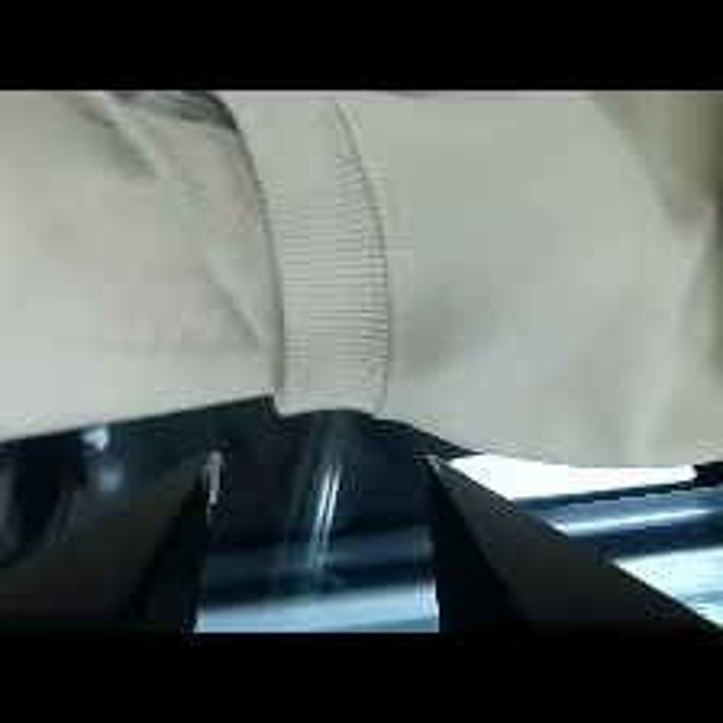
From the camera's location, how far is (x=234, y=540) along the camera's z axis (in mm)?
254

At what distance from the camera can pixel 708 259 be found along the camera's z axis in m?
0.183

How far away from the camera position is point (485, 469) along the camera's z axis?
0.748 ft

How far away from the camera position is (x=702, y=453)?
205mm

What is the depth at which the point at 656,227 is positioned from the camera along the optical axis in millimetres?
178

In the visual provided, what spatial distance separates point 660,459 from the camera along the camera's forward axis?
0.203m

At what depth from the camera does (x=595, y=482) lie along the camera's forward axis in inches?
9.09

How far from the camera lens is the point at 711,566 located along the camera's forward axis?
23.8 cm

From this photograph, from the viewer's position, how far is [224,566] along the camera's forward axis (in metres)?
0.258
